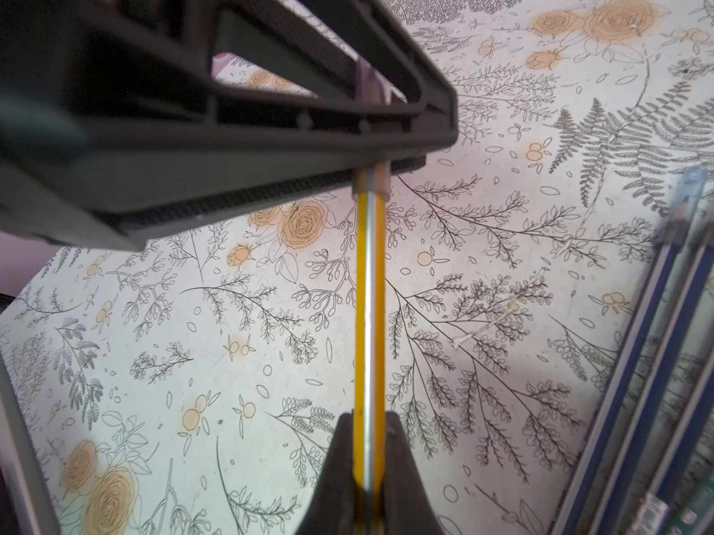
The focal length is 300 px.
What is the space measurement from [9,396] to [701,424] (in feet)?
1.467

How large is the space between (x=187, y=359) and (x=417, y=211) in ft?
0.610

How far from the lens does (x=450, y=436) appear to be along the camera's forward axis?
14.5 cm

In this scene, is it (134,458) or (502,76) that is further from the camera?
(502,76)

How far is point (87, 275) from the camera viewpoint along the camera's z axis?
0.291 m

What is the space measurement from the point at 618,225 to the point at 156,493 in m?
0.298

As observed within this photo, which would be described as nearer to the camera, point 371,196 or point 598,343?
point 371,196

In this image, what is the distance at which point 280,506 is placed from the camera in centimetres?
15.8

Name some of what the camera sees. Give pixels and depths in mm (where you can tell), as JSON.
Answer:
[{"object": "lilac see-through cap", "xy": [371, 183]}, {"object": "yellow pencil", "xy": [368, 301], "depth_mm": 85}]

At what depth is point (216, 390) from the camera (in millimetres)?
198

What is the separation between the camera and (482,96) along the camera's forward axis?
0.221 metres

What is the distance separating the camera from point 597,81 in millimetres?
194

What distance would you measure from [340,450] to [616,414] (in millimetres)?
125

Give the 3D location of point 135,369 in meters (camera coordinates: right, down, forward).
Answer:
(-0.162, 0.070, 0.227)

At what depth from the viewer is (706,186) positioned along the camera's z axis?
150mm

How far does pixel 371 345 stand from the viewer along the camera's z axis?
0.270 ft

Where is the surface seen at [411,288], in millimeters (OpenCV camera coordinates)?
(33, 12, 180)

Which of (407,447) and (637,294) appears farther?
(637,294)
